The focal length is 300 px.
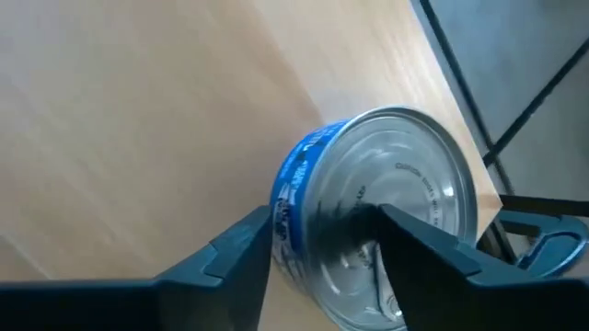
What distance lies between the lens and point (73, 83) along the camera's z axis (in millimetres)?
91

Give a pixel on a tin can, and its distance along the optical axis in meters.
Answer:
(294, 184), 0.098 meters

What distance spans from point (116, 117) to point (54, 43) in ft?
0.087

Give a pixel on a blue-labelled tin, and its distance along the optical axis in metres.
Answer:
(369, 211), 0.103 metres

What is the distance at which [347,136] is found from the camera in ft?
0.330

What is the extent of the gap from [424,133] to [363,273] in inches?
2.23

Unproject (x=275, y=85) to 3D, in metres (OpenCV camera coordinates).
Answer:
(-0.010, -0.032, 0.120)

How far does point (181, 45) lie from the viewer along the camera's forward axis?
0.104m

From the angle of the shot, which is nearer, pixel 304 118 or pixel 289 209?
pixel 289 209

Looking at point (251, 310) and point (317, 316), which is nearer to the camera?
point (251, 310)

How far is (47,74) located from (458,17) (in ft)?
5.953

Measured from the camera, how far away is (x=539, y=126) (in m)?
1.794

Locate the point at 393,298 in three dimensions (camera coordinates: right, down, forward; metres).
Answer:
(0.033, 0.047, 0.106)

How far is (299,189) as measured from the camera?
0.095 m

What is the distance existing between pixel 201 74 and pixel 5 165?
6.2 cm

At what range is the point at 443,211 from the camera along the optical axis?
0.117 m

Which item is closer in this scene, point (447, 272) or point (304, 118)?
point (447, 272)

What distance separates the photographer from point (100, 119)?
94mm

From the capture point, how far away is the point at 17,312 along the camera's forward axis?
3.6 centimetres
